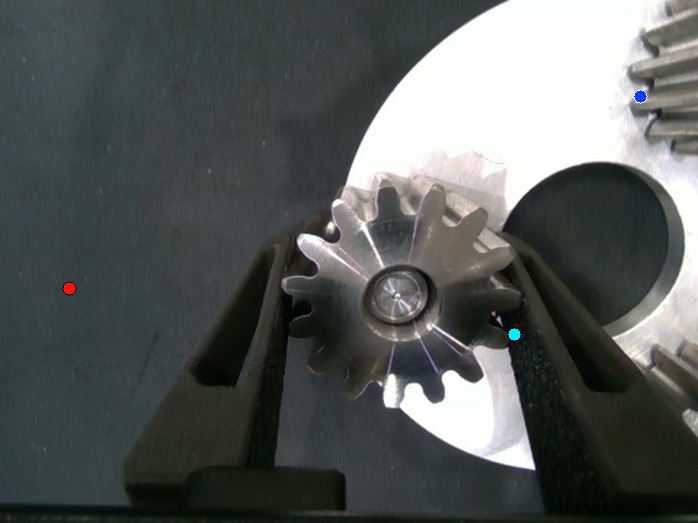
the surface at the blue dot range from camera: 4 inches
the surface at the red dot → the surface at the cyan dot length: 5 inches
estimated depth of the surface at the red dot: 5 inches
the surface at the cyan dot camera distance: 4 inches
